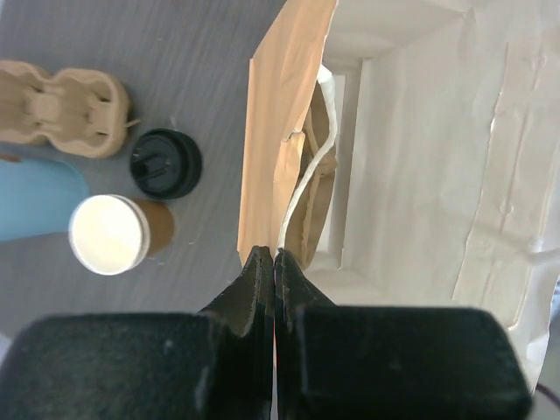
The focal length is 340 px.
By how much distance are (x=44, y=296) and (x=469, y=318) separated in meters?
0.637

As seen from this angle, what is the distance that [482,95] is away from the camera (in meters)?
0.207

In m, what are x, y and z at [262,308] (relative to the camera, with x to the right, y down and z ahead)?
(-0.004, 0.023, 0.082)

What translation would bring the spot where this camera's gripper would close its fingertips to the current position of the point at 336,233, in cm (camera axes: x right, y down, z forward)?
(6.3, 0.5, 22.2)

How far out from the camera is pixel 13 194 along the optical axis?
15.27 inches

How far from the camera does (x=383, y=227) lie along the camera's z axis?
293 millimetres

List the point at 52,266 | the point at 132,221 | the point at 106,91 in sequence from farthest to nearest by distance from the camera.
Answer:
the point at 52,266, the point at 106,91, the point at 132,221

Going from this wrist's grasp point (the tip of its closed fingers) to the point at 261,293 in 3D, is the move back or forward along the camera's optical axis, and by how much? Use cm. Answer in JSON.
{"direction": "back", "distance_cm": 5.7}

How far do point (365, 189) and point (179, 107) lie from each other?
0.895 ft

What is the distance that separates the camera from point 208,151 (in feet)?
1.464

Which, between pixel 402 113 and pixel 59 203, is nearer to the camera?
pixel 402 113

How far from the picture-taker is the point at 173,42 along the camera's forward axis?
444mm

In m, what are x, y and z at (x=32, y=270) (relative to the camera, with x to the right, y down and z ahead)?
(-0.385, 0.092, 0.527)

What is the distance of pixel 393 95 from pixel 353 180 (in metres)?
0.094

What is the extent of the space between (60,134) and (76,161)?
0.062 meters

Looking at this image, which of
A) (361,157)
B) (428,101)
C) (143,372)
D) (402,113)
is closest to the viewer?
(143,372)

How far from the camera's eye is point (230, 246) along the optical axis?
450mm

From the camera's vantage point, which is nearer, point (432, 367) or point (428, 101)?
point (432, 367)

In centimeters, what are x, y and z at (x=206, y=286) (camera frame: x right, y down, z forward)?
(-9.9, 10.1, 46.2)

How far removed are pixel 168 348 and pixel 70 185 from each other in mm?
519

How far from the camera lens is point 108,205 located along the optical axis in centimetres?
36.7

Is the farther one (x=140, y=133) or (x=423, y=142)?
(x=140, y=133)

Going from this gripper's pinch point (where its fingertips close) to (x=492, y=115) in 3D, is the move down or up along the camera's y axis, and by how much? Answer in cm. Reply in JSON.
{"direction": "up", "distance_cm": 7.6}

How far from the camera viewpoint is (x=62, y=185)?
45.5 cm

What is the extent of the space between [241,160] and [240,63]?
12.1 centimetres

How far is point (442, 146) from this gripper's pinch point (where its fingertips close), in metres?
0.153

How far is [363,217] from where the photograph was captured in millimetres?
327
